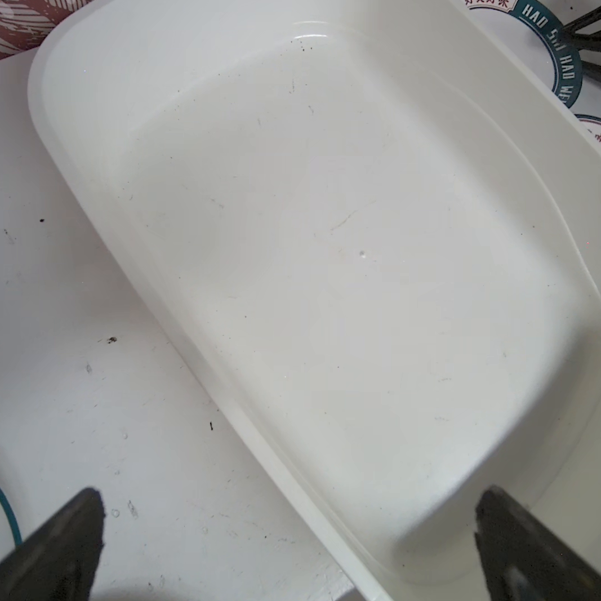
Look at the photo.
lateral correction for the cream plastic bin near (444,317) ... right
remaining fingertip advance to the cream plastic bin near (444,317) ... 21.8 cm
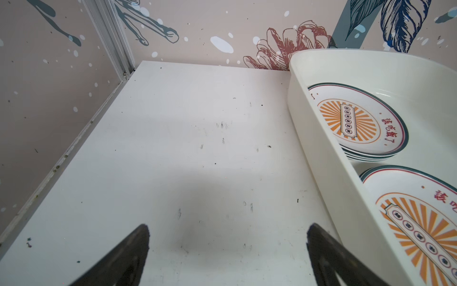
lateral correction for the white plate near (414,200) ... right
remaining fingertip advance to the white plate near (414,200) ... 10.4 cm
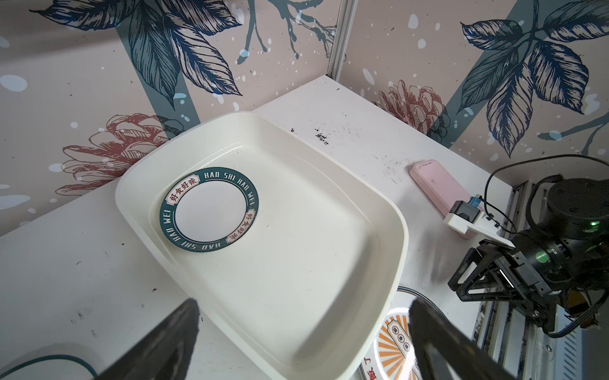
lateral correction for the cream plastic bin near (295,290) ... left
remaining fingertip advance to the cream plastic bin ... 19.8 cm
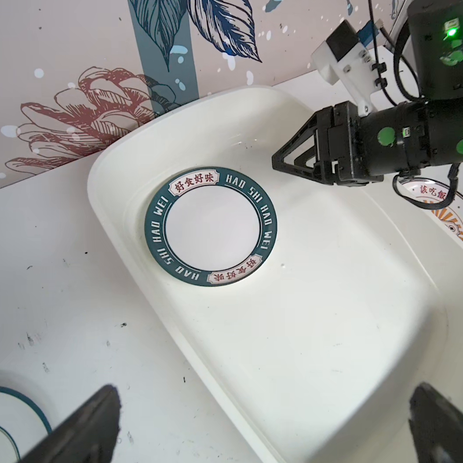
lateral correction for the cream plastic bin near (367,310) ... right
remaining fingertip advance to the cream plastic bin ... 25.0 cm
